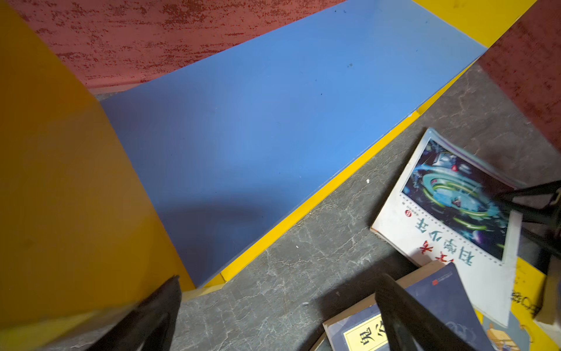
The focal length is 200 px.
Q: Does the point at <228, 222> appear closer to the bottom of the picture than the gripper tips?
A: no
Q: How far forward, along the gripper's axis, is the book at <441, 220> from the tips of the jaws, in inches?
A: 7.5 inches
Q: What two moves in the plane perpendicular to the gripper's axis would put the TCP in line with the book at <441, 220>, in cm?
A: 26.9 centimetres right, 11.9 centimetres down
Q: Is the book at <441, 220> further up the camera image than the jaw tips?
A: yes
